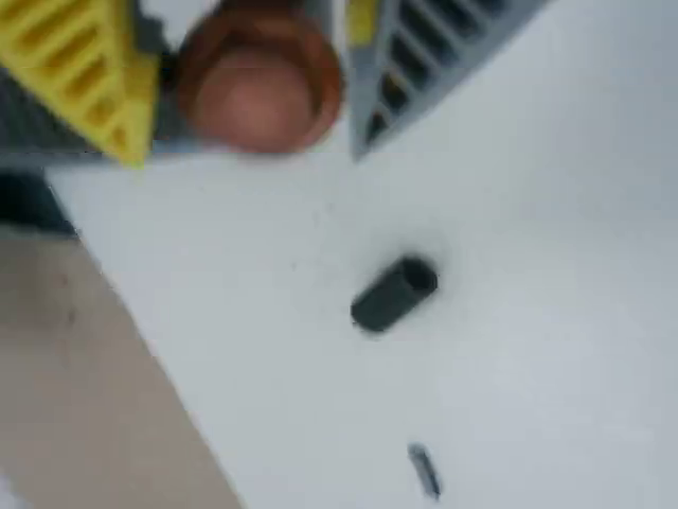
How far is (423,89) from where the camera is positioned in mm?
80

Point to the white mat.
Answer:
[551, 243]

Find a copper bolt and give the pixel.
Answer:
[261,89]

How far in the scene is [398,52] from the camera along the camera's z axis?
78 mm

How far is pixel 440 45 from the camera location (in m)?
0.074

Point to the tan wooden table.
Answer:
(95,403)

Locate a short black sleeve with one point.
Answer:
(395, 293)
